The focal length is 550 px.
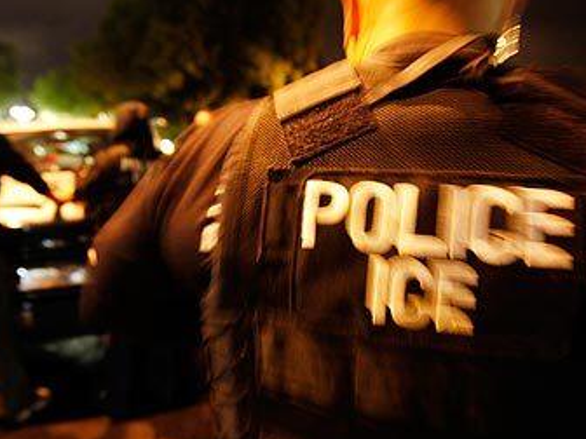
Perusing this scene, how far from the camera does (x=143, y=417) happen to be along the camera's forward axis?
362 cm

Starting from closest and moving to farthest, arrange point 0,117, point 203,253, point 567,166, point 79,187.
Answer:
point 567,166
point 203,253
point 79,187
point 0,117

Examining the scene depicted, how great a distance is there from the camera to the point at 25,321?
156 inches

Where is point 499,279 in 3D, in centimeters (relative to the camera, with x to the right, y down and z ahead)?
(30, 9, 81)

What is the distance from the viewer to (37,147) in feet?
18.0

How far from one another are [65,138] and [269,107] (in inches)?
204

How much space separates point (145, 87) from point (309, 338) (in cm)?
3367

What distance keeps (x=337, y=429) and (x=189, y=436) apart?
2845 millimetres

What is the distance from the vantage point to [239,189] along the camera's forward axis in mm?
939

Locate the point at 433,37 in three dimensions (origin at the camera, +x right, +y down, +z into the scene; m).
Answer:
(0.24, -0.32, 0.98)

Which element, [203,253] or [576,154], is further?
[203,253]

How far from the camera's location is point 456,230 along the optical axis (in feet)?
2.70

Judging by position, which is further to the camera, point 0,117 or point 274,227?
point 0,117

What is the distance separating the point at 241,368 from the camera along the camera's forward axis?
951 millimetres

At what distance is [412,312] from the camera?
2.73 ft

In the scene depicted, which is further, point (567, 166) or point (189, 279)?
point (189, 279)

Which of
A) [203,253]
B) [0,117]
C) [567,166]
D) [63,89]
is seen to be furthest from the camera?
[0,117]

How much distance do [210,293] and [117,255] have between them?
31 cm

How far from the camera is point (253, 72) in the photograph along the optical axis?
3167 centimetres

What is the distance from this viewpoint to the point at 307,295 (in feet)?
2.90

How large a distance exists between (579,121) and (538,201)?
15 centimetres

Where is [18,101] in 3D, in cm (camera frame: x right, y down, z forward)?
(-3169, -1354, 6169)

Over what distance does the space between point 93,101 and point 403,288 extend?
131ft
